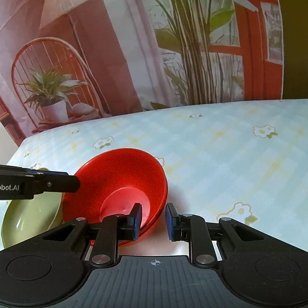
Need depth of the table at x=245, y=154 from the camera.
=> 23.9 centimeters.
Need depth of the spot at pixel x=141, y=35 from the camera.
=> 35.8 centimeters.
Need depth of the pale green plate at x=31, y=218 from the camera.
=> 23.2 centimeters.
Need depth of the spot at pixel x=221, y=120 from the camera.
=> 31.7 centimeters.
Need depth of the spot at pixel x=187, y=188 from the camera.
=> 22.5 centimeters.
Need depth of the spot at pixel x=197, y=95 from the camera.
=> 44.0 centimeters.
